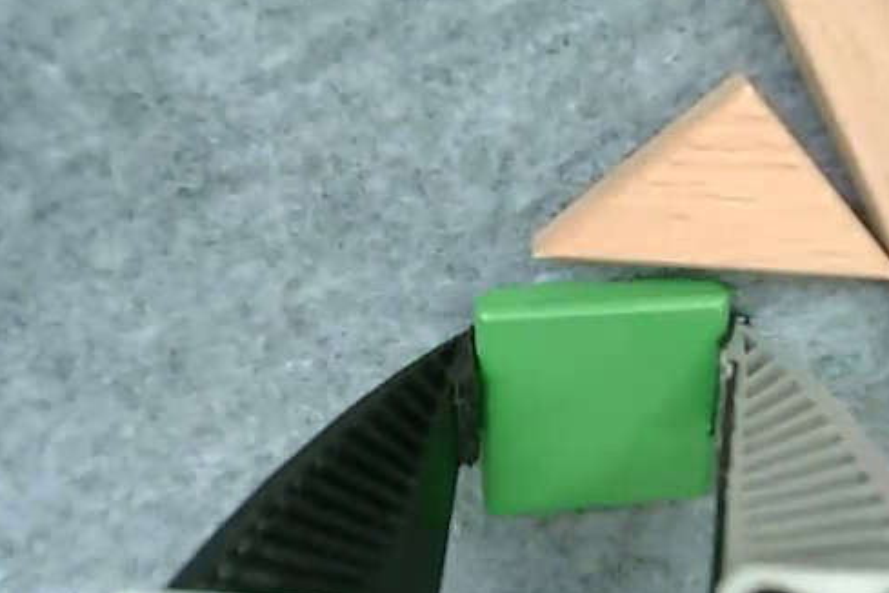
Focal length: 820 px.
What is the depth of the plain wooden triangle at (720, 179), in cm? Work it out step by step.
Real size ≈ 2.4 cm
Edges: (715, 268), (727, 79)
Size in the image = sqrt((727 - 715)^2 + (268 - 79)^2) = 189 px
Depth = focal length * real size / size in the image = 820 * 2.4 / 189 = 10.4 cm
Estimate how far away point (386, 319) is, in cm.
12.1
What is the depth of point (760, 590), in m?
0.07
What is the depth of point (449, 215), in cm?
11.4
